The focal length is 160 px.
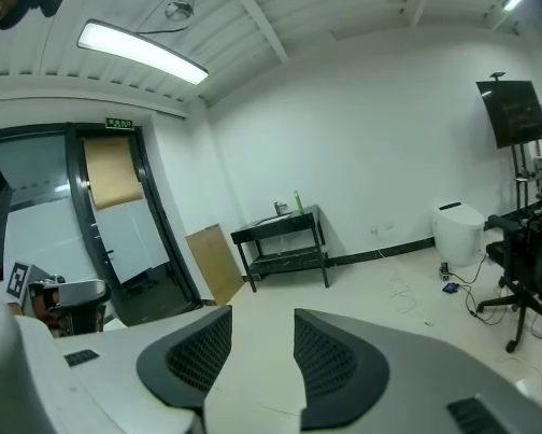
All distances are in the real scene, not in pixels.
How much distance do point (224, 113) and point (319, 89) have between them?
1.289m

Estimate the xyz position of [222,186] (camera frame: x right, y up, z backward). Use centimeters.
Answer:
(-64.6, 40.5, -209.1)

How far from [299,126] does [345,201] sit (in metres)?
1.017

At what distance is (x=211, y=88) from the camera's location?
1893 millimetres

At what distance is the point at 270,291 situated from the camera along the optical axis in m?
1.855

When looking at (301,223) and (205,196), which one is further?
(205,196)

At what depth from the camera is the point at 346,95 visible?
4.889 feet

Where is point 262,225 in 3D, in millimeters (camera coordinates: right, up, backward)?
(-83, -88, -1665)

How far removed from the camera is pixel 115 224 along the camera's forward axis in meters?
1.279

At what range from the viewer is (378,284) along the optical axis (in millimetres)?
1319

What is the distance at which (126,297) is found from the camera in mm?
1189

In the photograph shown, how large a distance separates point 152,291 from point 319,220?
215.8 centimetres

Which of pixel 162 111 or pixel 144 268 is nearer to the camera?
pixel 144 268

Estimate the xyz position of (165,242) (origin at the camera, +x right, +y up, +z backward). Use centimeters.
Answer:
(-128.4, -29.7, -173.8)

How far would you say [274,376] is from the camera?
77.0 cm

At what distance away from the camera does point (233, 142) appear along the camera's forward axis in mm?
2100

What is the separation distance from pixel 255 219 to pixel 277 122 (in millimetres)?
1284

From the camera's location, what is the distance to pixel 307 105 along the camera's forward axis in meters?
1.672

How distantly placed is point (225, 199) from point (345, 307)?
184.9 cm

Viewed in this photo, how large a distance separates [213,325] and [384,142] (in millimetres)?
2054

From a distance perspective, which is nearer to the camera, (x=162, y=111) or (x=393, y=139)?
(x=393, y=139)
